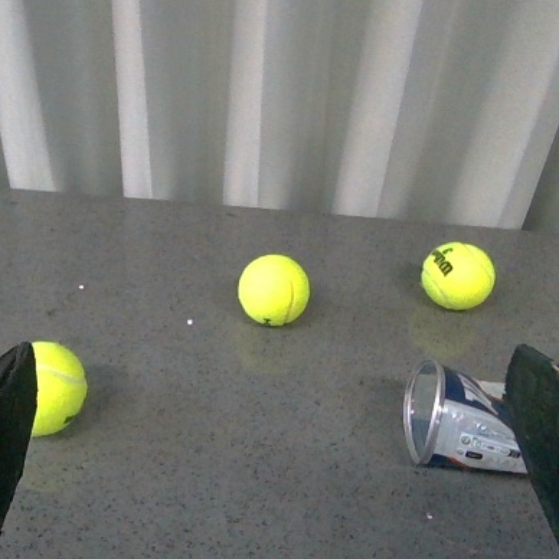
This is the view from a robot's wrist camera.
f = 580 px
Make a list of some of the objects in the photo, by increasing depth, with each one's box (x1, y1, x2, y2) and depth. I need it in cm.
- yellow tennis ball: [32, 341, 88, 437]; 41.2 cm
- yellow tennis ball: [238, 255, 310, 326]; 52.5 cm
- yellow tennis ball: [421, 242, 496, 311]; 56.0 cm

